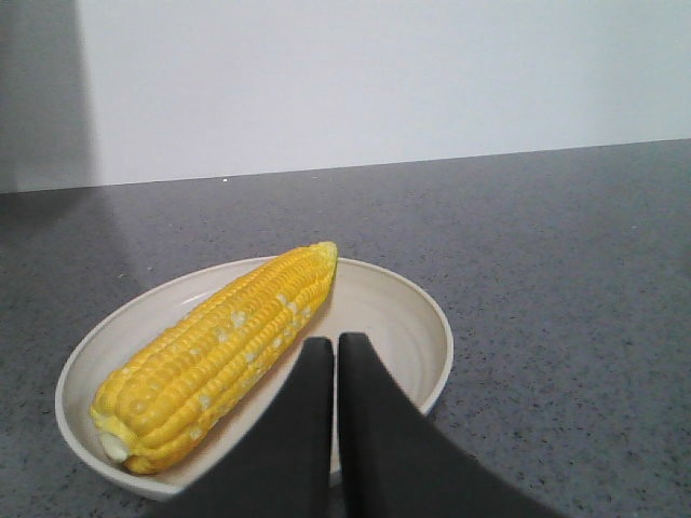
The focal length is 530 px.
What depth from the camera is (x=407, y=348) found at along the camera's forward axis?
0.920 feet

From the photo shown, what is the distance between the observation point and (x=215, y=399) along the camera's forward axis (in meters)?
0.24

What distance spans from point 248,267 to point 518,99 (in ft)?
1.44

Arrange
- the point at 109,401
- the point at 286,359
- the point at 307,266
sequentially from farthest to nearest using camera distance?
the point at 307,266, the point at 286,359, the point at 109,401

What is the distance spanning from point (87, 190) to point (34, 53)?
166 mm

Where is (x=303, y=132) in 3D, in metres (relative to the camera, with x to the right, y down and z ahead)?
(-0.033, -0.122, 0.653)

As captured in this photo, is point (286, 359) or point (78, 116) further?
point (78, 116)

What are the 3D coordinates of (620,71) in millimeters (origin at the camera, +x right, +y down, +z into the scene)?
(343, -190, 639)

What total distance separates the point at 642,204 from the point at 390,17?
0.33 m

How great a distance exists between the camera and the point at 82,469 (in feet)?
0.77

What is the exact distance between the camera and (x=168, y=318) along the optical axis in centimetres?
32.3

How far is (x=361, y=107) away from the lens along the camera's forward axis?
2.111 ft

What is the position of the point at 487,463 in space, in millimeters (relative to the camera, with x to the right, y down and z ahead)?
(66, 97, 226)

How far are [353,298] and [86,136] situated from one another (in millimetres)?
464

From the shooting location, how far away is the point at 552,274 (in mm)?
373

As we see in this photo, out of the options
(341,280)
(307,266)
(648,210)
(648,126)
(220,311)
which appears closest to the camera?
(220,311)

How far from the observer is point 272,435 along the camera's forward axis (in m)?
0.08

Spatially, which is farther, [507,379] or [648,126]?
[648,126]

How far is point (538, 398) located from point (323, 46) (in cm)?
47.2

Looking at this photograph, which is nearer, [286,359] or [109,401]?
[109,401]

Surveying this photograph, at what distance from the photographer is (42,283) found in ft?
1.32

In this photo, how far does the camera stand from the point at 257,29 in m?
0.60

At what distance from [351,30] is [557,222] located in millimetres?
317
